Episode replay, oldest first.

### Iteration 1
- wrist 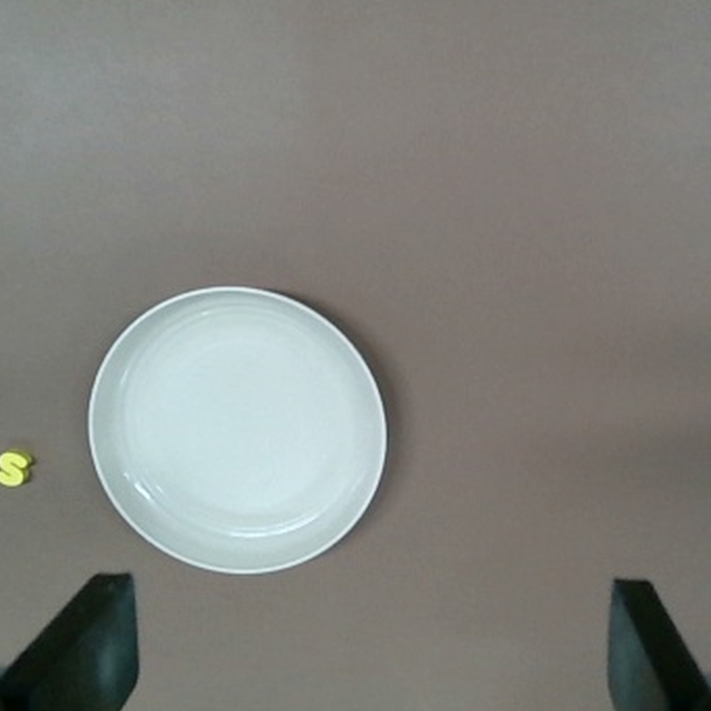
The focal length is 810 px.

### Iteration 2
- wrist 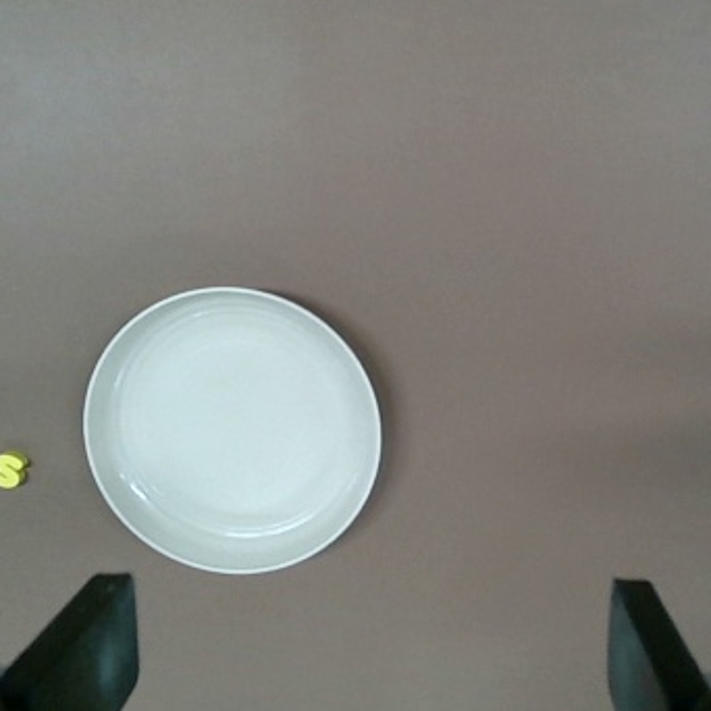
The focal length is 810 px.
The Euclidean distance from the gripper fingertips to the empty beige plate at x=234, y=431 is 16 inches.

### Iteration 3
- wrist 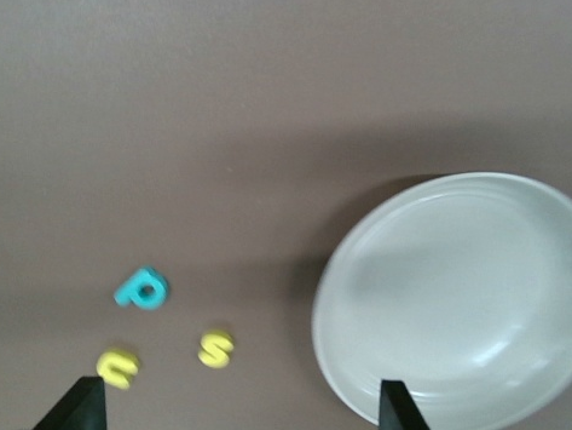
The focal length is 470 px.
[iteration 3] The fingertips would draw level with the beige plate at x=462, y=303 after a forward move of 6 inches.
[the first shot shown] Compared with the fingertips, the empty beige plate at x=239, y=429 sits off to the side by 5 inches to the left.
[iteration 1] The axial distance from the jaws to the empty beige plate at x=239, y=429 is 15 inches.
